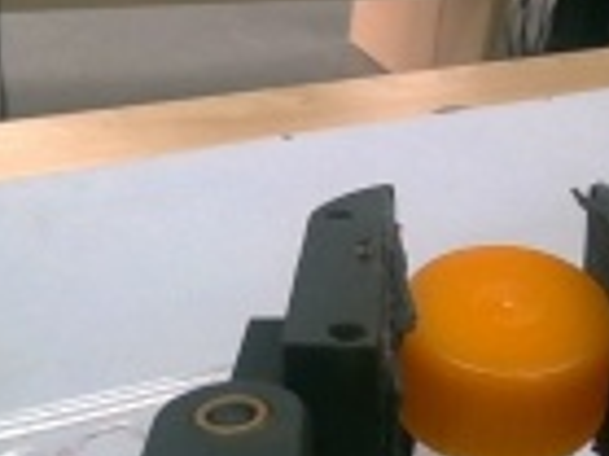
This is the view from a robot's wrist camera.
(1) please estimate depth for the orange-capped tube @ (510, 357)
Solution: 92mm
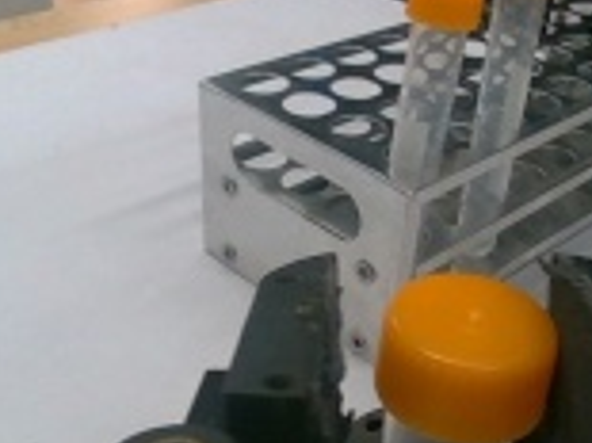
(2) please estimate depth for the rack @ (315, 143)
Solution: 272mm
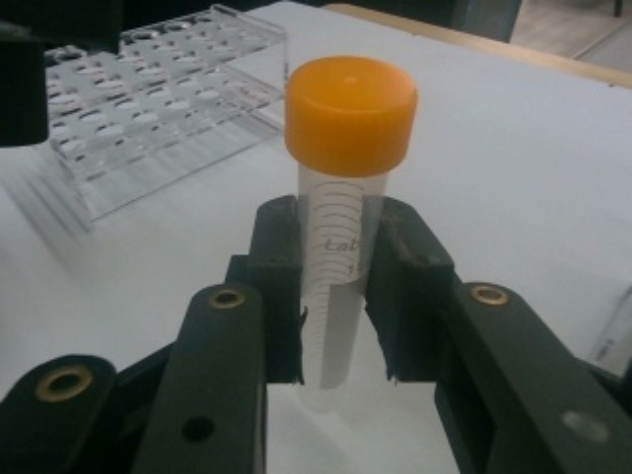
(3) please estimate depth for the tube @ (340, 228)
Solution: 70mm
